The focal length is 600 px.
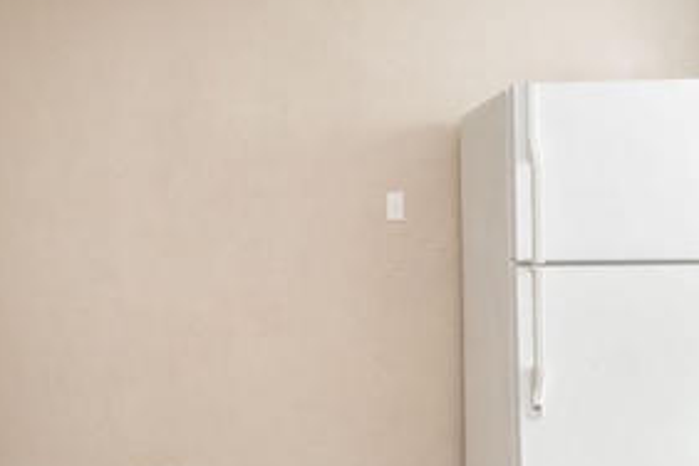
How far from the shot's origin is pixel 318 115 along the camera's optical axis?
2.57 m

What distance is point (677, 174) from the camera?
1.76 metres

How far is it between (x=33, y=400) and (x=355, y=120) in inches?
73.9

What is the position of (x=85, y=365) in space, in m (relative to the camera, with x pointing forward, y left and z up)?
(2.66, 1.16, -0.57)

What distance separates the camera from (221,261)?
8.60 ft

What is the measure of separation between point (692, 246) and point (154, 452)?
88.0 inches

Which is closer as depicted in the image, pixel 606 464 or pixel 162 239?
pixel 606 464

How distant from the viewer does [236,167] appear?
2.59 m

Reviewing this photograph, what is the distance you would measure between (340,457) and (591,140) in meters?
1.69

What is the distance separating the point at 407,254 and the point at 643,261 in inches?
40.2

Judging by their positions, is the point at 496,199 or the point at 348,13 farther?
the point at 348,13

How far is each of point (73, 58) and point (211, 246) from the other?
1.03 m

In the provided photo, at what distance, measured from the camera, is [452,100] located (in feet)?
8.39

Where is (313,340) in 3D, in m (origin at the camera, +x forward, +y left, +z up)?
(2.63, 0.16, -0.45)

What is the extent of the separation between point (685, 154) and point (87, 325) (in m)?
2.38

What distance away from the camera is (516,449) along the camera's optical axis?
6.06 ft

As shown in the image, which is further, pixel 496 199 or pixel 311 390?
pixel 311 390

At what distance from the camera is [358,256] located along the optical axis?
261 cm

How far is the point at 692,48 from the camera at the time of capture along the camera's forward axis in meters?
2.56

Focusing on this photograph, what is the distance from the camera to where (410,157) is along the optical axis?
2.58 meters

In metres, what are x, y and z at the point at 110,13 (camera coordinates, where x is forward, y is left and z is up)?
(2.55, 1.05, 0.97)
